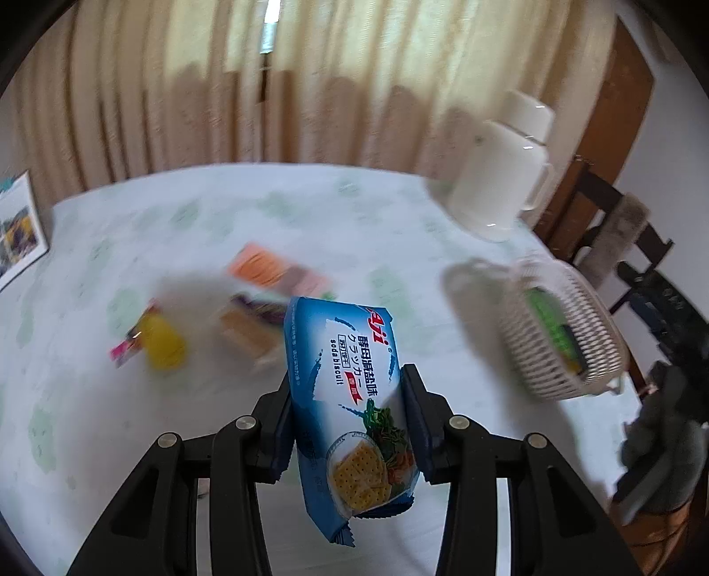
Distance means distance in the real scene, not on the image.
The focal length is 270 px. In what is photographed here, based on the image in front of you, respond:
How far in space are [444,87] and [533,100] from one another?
541mm

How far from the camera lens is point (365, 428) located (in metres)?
0.086

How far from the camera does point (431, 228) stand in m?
0.379

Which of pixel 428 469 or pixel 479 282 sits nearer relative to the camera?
pixel 428 469

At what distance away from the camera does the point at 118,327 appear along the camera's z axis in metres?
0.188

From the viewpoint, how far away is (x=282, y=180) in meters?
0.371

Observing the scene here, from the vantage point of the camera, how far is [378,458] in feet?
0.271

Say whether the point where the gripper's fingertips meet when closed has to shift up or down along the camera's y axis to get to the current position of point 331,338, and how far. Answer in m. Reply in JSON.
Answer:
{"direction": "up", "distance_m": 0.021}

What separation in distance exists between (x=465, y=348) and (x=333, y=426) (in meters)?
0.205

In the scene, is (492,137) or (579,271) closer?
(492,137)

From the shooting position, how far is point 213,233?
28.9 cm

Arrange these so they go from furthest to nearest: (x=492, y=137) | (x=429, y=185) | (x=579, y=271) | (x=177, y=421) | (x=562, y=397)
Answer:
(x=579, y=271)
(x=429, y=185)
(x=492, y=137)
(x=562, y=397)
(x=177, y=421)

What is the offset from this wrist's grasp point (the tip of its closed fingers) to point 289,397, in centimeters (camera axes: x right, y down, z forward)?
(-2.3, 0.0, -3.8)

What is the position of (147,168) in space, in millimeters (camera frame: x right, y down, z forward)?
(-627, -405, 581)

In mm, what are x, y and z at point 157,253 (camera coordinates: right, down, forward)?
(-226, -56, 253)

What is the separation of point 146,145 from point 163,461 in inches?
34.94

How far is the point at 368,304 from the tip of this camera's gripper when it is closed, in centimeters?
13.8

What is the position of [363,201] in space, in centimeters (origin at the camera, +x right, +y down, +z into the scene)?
(1.6, -14.8, 38.7)

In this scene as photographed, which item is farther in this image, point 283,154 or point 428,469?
point 283,154

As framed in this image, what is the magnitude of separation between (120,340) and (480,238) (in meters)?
0.490

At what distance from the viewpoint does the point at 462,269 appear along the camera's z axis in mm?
333

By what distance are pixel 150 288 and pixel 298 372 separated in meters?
0.234

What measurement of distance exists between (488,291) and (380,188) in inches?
9.46

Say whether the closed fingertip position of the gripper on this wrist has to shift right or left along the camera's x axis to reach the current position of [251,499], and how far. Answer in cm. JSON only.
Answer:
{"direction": "left", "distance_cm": 2.4}

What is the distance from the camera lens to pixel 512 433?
7.73 inches

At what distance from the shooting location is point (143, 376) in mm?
169

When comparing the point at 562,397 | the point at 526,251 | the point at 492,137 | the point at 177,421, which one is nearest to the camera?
the point at 177,421
